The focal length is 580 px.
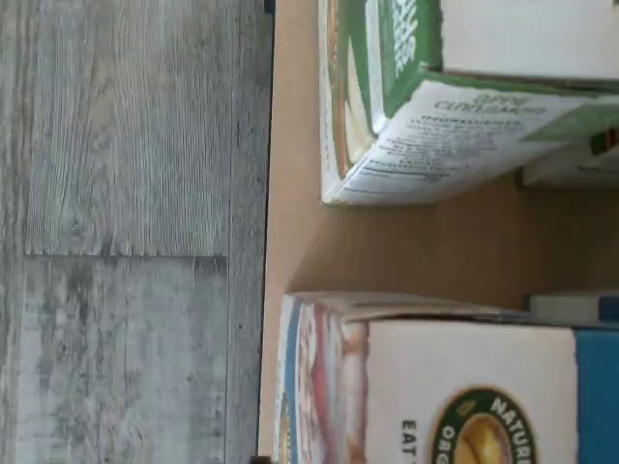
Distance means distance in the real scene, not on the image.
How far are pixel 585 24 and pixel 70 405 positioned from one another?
368 millimetres

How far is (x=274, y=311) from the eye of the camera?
0.314 meters

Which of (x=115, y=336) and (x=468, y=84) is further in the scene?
(x=115, y=336)

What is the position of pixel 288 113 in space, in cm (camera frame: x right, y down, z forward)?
(-1.6, -7.1, 32.2)

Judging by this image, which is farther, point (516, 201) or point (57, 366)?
point (57, 366)

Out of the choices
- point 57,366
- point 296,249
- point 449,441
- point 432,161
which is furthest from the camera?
point 57,366

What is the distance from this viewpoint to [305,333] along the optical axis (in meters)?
0.187

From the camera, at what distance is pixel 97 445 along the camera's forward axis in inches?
14.91

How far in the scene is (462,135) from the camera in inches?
6.28

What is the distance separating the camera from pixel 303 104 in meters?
0.322

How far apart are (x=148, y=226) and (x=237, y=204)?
0.200ft

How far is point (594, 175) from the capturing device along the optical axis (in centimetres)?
28.4

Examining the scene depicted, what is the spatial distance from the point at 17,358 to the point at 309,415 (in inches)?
11.10

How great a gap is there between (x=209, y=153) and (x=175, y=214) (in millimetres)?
48

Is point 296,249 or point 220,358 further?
point 220,358

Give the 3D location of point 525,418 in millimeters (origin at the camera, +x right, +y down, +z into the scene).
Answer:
(40, 34, 113)

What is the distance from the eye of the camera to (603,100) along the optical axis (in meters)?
0.129

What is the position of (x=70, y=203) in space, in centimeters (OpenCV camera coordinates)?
(-16.5, -2.6, 39.0)

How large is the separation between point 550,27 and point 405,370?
7.6 centimetres

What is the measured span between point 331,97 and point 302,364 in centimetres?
11.5

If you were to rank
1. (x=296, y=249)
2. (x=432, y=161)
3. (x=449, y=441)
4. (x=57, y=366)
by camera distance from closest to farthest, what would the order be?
1. (x=449, y=441)
2. (x=432, y=161)
3. (x=296, y=249)
4. (x=57, y=366)

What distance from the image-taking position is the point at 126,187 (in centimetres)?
39.3

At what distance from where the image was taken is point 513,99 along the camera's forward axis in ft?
0.421
